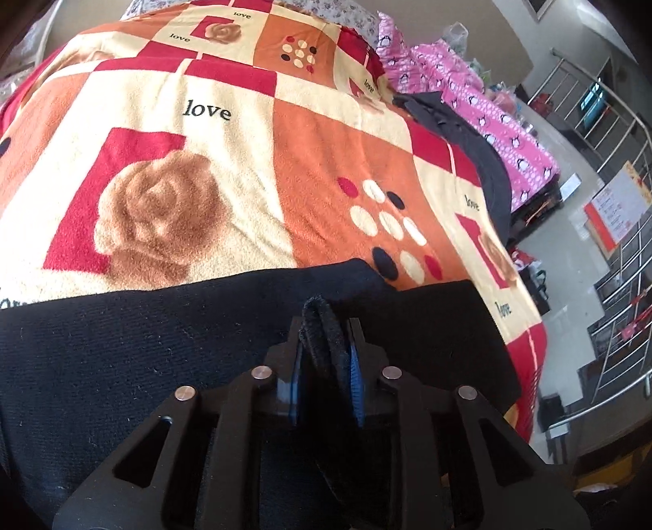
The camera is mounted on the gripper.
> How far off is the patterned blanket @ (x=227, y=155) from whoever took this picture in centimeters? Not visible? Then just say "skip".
20.4 cm.
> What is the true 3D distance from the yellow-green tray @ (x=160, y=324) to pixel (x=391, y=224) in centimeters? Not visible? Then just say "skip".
skip
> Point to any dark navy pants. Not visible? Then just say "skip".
(x=122, y=346)
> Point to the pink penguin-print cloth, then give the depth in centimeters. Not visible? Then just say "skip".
(x=489, y=105), 75.0 cm
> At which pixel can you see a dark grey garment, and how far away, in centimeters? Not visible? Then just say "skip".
(x=472, y=146), 64.3 cm
